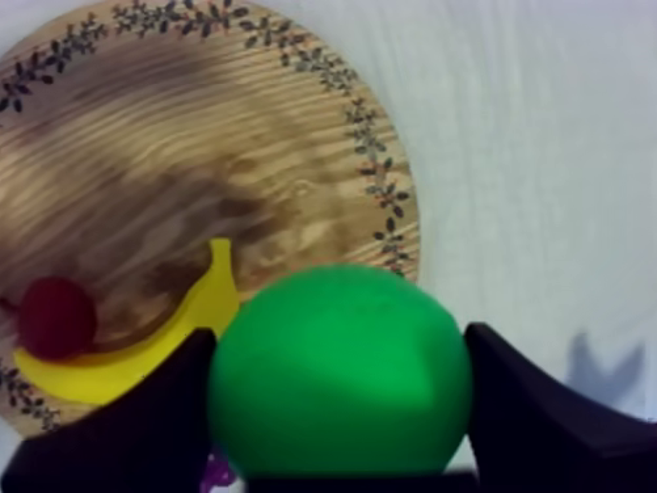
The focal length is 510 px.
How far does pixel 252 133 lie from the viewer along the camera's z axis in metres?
0.313

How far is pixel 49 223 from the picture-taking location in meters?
0.282

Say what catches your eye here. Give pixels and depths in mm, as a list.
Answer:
- pear (338,375): 108 mm
- board (155,171): 299 mm

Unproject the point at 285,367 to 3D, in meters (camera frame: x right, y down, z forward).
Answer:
(-0.010, 0.027, 0.109)

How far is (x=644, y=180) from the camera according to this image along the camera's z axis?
0.427 meters

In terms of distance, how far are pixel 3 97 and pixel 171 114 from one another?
11.0 centimetres

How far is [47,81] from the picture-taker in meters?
0.261

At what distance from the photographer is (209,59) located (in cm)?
29.3

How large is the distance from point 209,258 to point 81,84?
138 mm

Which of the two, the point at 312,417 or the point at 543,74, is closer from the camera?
the point at 312,417

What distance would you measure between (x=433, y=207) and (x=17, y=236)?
0.284 metres

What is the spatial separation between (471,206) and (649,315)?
0.874 ft

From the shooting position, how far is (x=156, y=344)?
0.284m

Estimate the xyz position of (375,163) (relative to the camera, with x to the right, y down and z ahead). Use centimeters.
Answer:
(3.2, -5.6, 33.7)

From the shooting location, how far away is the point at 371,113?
32.9cm

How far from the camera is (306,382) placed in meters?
0.108

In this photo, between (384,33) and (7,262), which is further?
(384,33)

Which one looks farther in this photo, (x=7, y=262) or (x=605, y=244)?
(x=605, y=244)
